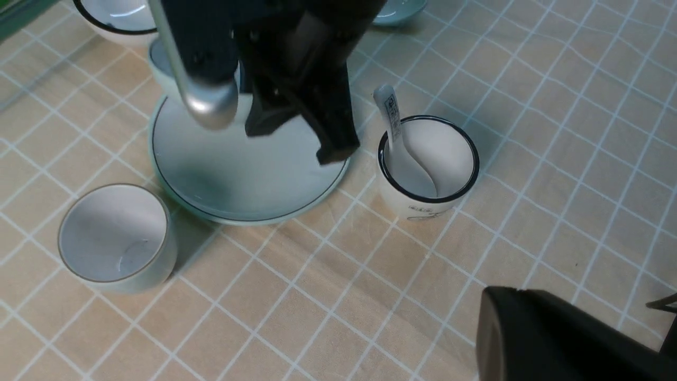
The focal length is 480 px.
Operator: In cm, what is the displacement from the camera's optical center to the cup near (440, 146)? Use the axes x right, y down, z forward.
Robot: [8.2, -4.1, 39.0]
